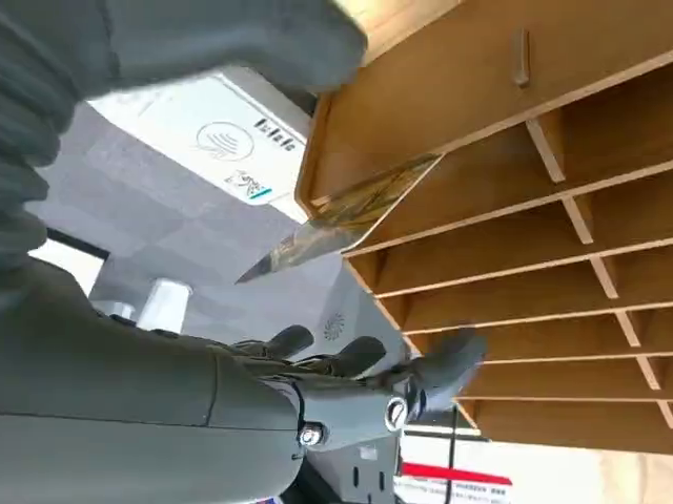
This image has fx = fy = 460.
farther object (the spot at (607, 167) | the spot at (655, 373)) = spot at (655, 373)
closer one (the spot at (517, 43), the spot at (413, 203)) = spot at (517, 43)
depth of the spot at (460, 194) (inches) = 5.9
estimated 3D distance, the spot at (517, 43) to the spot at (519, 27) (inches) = 0.3
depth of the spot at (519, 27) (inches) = 5.2
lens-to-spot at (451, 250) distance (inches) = 6.8
